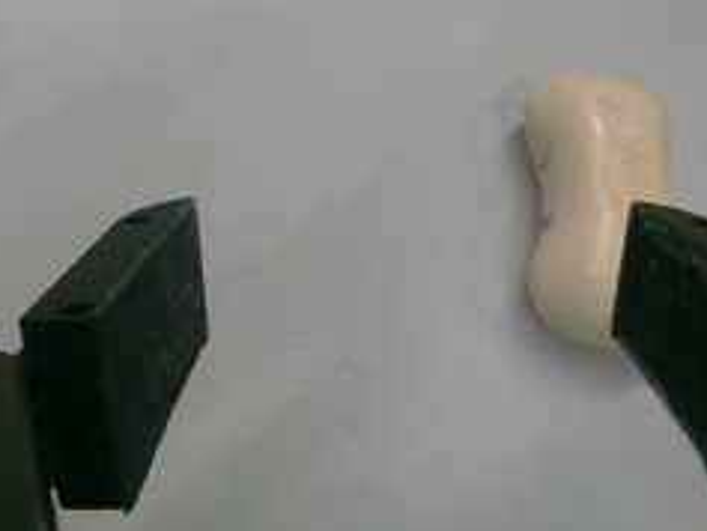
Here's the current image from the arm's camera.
Say whether the soap is located less than 32 cm from the camera that shot this. Yes or no? -> Yes
What's the z-distance of the spot at pixel x=380, y=153 from the camera? -> 21.2 cm
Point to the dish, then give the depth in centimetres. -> I'd need a view that shows the dish, and this one doesn't.
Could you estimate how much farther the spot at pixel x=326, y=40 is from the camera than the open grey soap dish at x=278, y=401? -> I can't see the open grey soap dish here.
